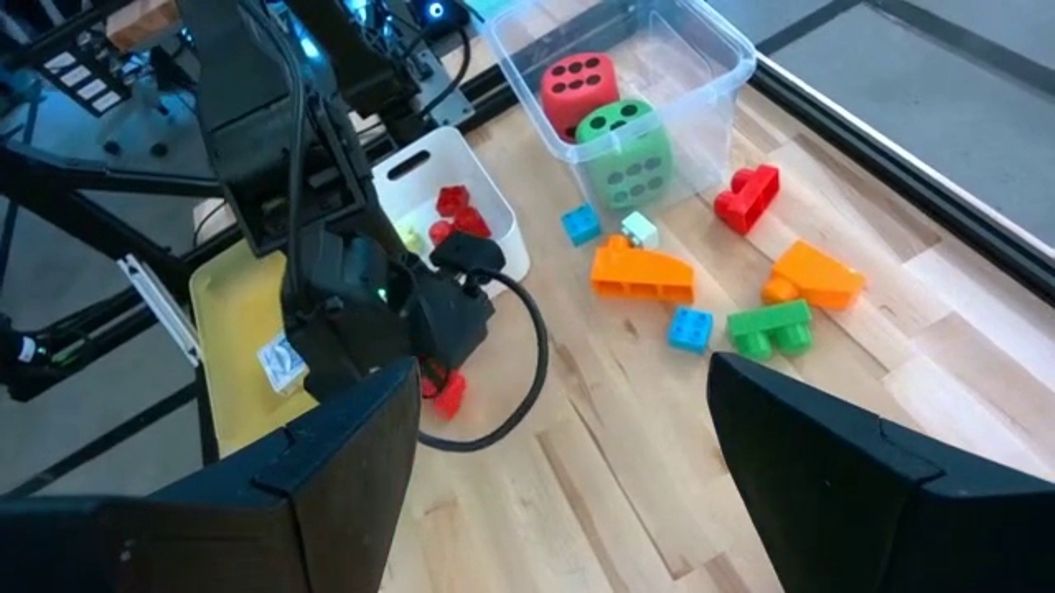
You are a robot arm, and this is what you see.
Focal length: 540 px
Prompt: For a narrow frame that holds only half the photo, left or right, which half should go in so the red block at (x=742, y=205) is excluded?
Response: Left

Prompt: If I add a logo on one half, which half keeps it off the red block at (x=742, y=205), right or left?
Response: Left

